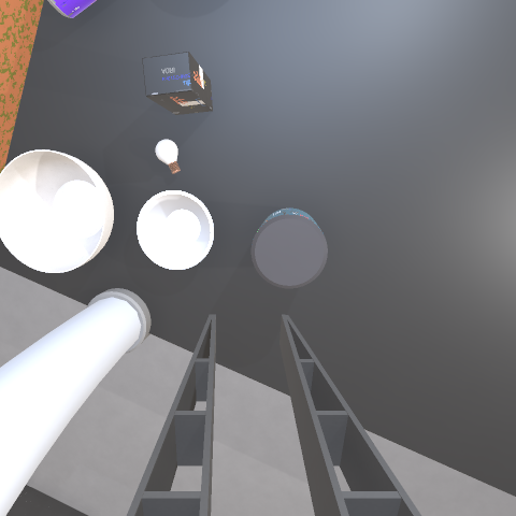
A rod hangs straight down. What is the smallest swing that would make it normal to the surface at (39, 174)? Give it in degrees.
60 deg

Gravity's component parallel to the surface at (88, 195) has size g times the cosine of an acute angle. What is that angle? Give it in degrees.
90 deg

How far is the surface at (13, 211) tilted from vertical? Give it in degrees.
17 deg

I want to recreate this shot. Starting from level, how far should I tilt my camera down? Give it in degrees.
78 deg

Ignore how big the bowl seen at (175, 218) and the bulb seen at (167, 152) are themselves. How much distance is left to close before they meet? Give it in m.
0.028 m

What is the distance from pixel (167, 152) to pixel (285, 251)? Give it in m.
0.194 m

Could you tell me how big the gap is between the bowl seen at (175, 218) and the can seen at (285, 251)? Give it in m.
0.051 m

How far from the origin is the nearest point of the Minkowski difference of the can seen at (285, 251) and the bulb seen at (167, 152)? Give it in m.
0.121 m

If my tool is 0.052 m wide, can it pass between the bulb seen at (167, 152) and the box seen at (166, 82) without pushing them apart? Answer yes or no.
No

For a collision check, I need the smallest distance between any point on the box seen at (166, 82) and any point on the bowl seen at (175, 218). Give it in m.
0.091 m

